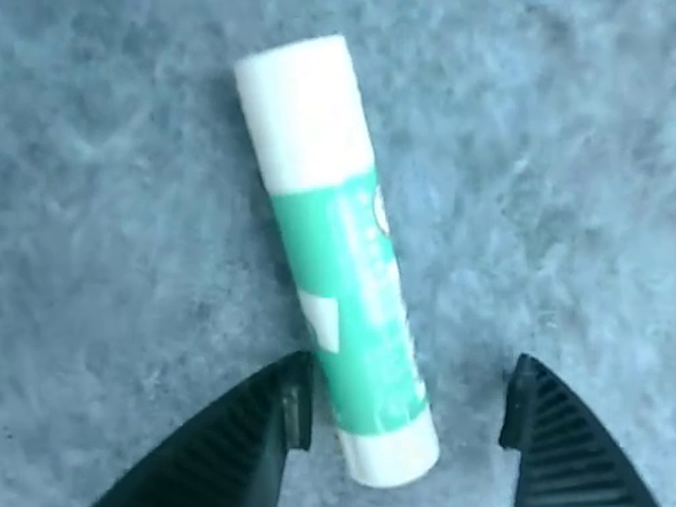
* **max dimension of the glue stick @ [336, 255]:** 8 cm
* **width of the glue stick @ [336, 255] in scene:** 2 cm
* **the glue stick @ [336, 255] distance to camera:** 11 cm
